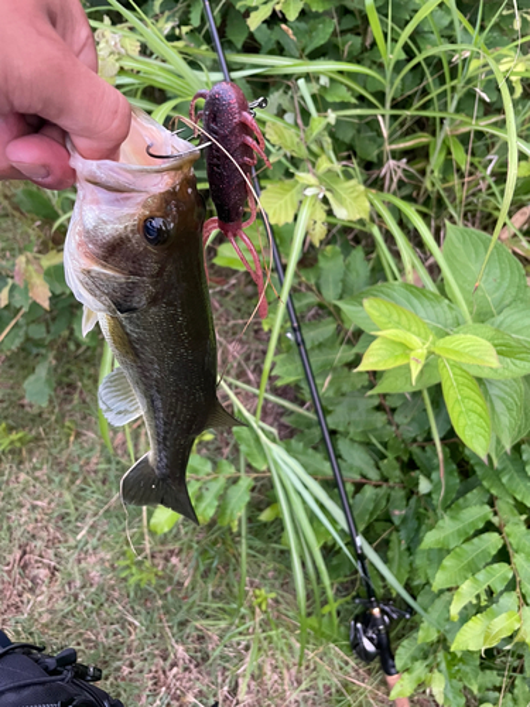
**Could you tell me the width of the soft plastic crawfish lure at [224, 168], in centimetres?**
About 3.2 cm.

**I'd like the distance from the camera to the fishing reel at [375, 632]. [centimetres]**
52.6 cm or so.

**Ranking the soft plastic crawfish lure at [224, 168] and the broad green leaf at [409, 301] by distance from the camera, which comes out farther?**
The broad green leaf, I'd say.

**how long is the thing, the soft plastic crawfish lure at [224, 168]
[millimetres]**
119 mm end to end.

